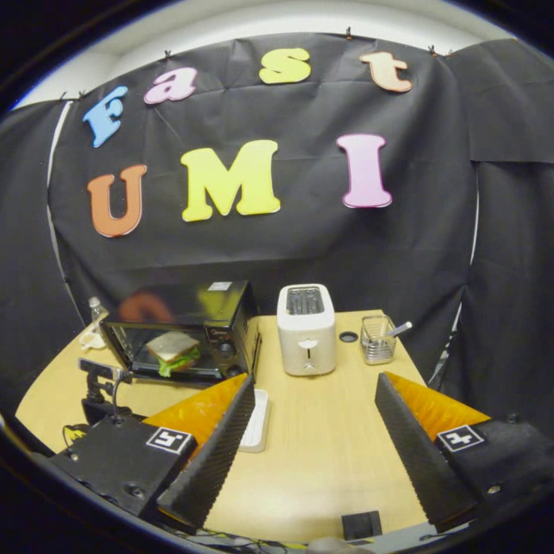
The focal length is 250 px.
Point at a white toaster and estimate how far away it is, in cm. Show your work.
Location: (307, 320)
Edges: (278, 329), (335, 329)
Apparent size = 335 - 278 = 57 px
Actual size ≈ 11.6 cm
Depth = focal length · actual size / apparent size = 250 · 11.6 / 57 = 50.9 cm
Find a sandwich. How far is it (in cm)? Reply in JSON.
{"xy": [174, 347], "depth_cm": 50.7}
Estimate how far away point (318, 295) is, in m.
0.58
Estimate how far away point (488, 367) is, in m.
0.71
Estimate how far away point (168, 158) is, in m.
0.69
